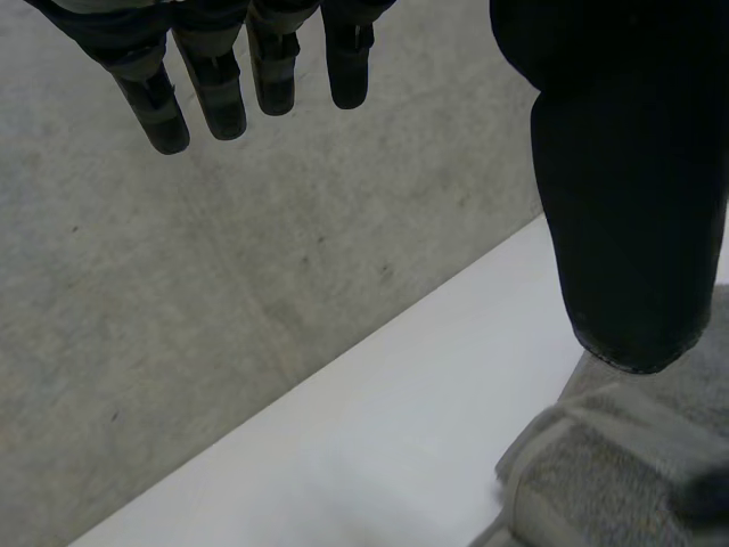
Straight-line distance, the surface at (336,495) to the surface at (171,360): 0.296 metres.
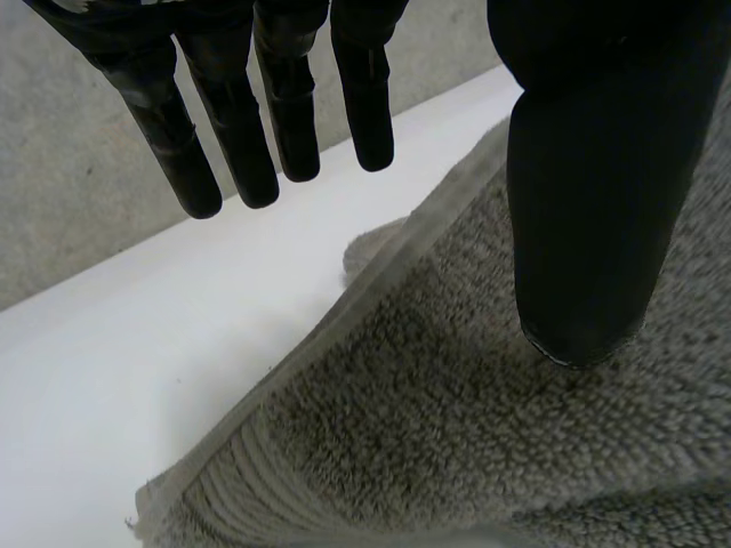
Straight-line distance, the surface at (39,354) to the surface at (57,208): 0.226 metres.
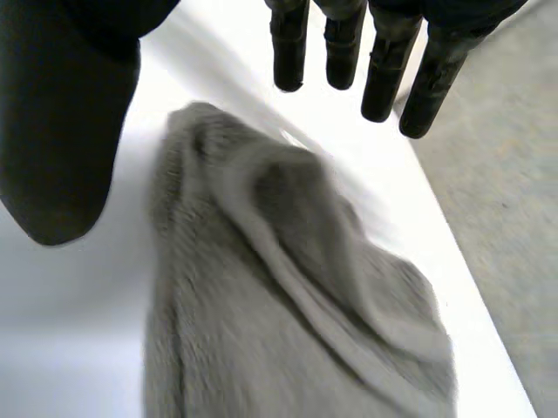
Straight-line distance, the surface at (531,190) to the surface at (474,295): 0.212 metres.
